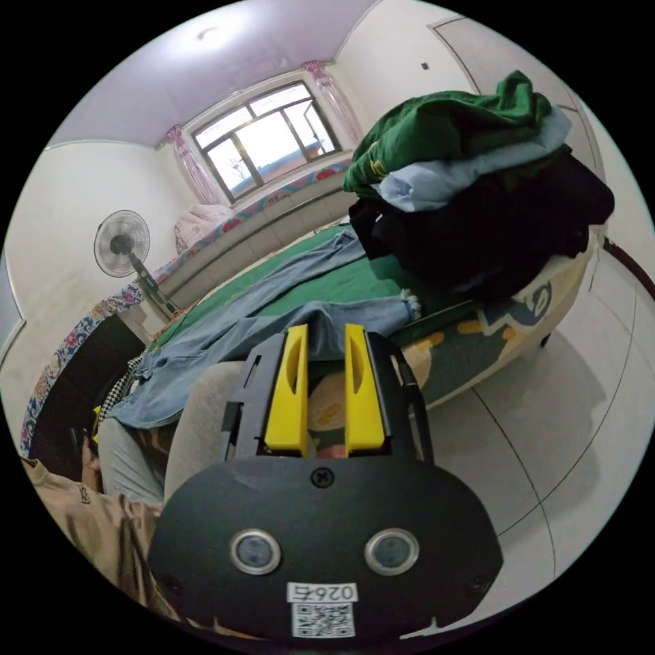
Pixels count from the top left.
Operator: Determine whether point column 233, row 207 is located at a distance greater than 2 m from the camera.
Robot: Yes
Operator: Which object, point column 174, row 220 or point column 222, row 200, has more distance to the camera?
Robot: point column 222, row 200
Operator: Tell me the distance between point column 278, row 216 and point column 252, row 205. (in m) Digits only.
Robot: 0.29
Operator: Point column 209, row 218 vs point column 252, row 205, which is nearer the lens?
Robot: point column 252, row 205
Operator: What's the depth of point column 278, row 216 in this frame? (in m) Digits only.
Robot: 1.74
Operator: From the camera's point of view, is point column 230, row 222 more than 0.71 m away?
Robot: Yes
